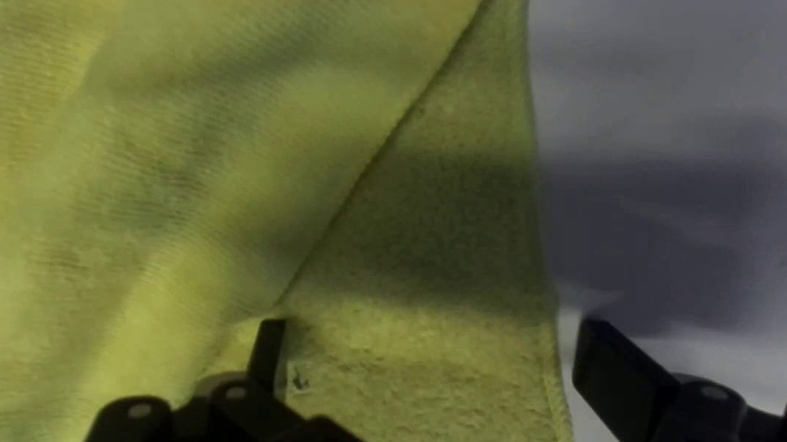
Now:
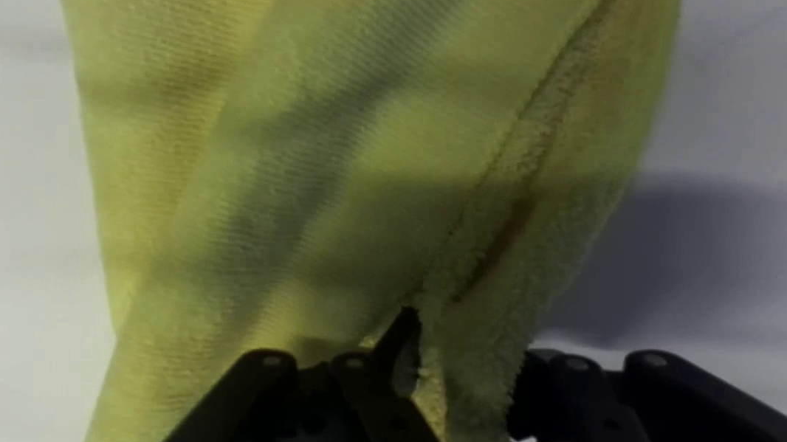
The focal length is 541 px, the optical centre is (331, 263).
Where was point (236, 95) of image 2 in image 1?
[77, 153]
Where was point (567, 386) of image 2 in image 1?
on the gripper
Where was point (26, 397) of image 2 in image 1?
out of view
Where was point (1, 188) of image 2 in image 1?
out of view
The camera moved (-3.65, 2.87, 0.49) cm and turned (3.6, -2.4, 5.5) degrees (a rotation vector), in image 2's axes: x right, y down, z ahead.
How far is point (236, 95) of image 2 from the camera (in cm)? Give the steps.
Match in image 1: (77, 153)
Lens distortion: small
Without the rotation = (77, 153) rotated by (-3.6, 2.4, -5.5) degrees = (99, 213)
Shift in x = 99 - 236 = -137 px
Pixels from centre = 99 - 331 = -232 px
Depth = (focal length × move right - pixels from centre × move ahead) / shift = (541 × (-3.65) - (-232) × 0.49) / (-137) = (-1974.65 - (-113.68)) / (-137) = -1860.97 / (-137) = 13.6 cm
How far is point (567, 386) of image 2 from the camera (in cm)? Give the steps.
Match in image 1: it moves with the camera, so can't triangulate
Depth ≈ 10.8 cm
